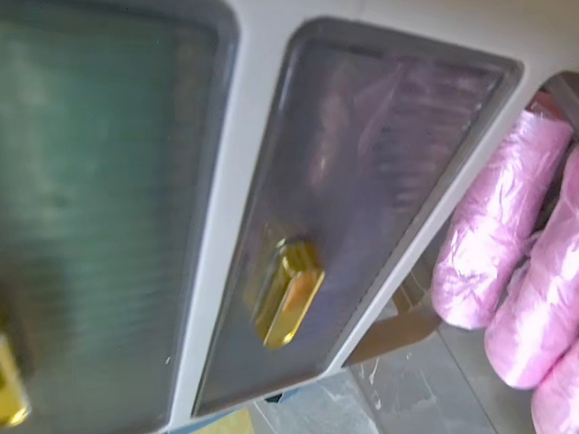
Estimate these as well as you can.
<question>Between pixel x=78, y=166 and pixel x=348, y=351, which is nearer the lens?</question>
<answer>pixel x=78, y=166</answer>
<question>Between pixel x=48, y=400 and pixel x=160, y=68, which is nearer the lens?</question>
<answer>pixel x=160, y=68</answer>
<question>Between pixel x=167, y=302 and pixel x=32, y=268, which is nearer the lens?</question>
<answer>pixel x=32, y=268</answer>
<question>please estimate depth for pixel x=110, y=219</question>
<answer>120 millimetres</answer>
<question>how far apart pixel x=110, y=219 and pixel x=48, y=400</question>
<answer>77 millimetres</answer>
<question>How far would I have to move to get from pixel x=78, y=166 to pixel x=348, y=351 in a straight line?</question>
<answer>162 millimetres</answer>
